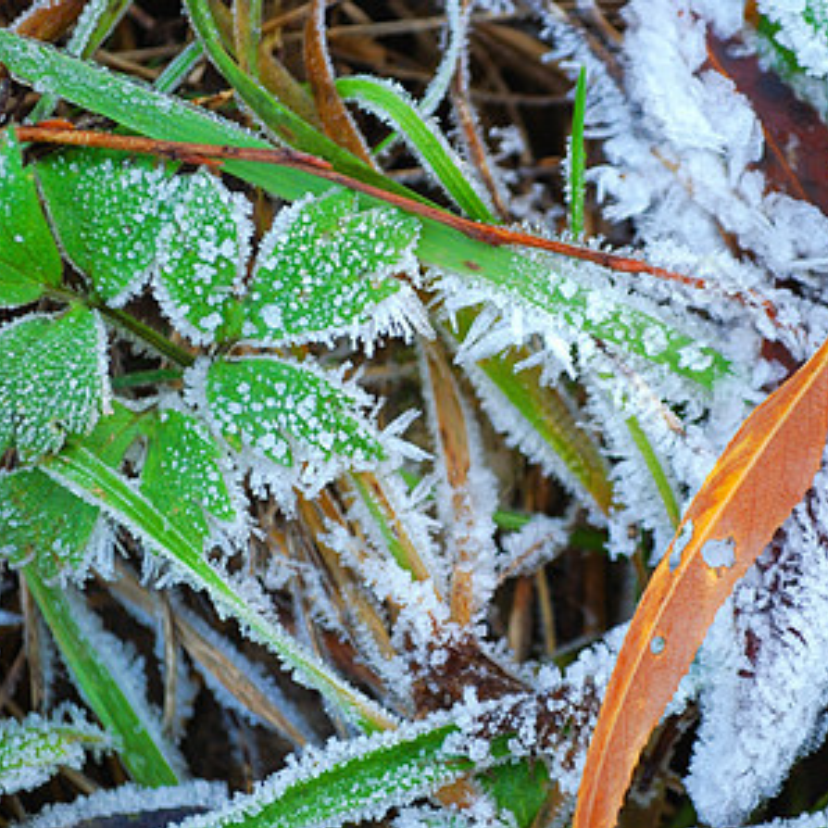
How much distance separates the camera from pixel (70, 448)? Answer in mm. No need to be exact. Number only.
139
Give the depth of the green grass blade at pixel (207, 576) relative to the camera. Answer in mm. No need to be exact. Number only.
137
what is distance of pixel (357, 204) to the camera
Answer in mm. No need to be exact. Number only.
139
